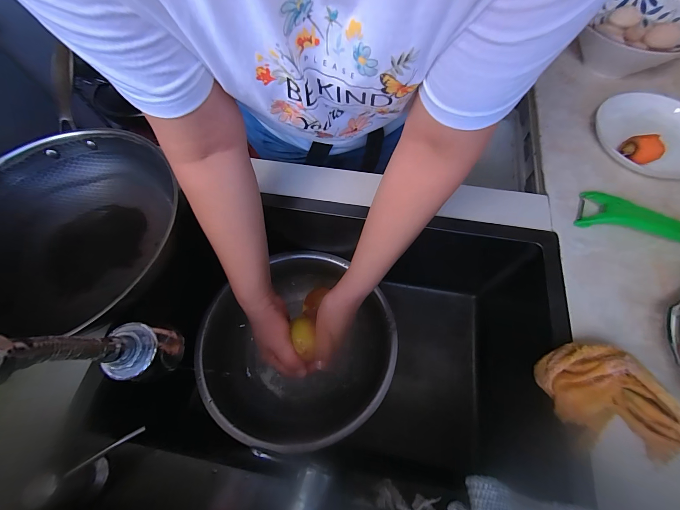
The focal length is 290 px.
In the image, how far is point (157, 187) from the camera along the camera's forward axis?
1.398 feet

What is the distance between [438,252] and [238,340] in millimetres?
435

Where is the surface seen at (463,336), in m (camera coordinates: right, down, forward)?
(0.233, 0.153, 0.557)

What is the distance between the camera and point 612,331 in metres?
0.367

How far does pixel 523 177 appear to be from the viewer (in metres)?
0.577

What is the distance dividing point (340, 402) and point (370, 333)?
0.124 meters

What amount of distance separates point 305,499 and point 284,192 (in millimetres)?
395

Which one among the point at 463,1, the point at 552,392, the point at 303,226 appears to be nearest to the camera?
the point at 463,1

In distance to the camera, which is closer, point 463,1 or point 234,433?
point 463,1

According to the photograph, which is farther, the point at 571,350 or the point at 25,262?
the point at 25,262

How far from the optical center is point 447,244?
61.8 cm

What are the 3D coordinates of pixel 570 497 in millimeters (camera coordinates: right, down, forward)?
(257, 270, 329)

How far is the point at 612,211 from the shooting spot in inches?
16.32

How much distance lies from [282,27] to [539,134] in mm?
485

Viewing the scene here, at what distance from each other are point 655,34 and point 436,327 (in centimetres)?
64.1

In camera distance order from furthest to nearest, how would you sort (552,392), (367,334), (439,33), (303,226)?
(303,226) > (367,334) > (552,392) > (439,33)

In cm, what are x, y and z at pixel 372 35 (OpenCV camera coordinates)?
(2.4, -16.2, 21.7)

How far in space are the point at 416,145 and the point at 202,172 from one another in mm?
237

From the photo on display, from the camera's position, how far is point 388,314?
0.502 meters

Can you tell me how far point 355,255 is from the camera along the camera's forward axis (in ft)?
1.279

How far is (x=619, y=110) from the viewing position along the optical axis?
0.492m

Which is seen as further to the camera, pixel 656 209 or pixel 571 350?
pixel 656 209

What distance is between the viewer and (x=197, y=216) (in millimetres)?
361
